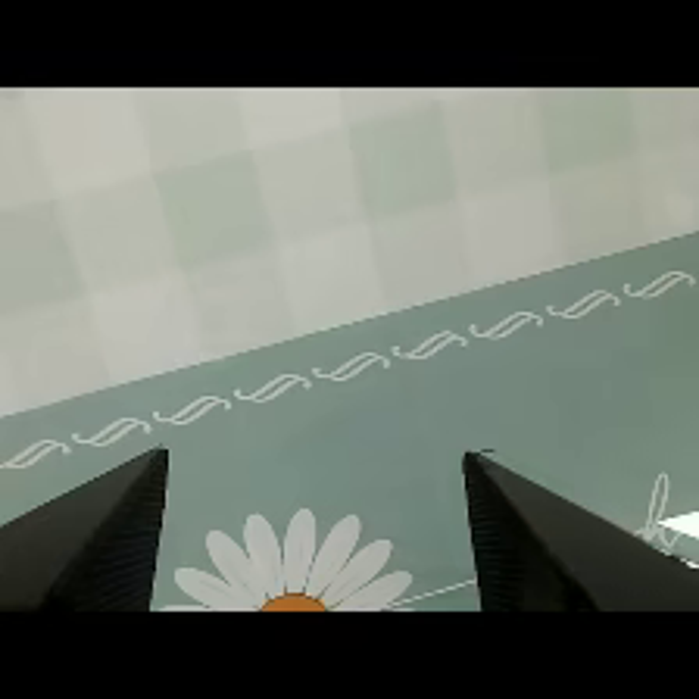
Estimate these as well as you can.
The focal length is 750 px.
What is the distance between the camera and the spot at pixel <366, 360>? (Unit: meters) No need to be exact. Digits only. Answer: 0.32
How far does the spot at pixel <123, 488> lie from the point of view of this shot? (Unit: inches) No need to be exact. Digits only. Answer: 4
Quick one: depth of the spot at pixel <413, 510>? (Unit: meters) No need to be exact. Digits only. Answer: 0.33
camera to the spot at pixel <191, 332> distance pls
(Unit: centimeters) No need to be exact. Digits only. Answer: 31
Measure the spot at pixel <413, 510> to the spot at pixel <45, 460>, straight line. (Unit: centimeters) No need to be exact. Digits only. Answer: 16
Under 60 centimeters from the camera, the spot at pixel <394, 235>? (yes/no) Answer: yes
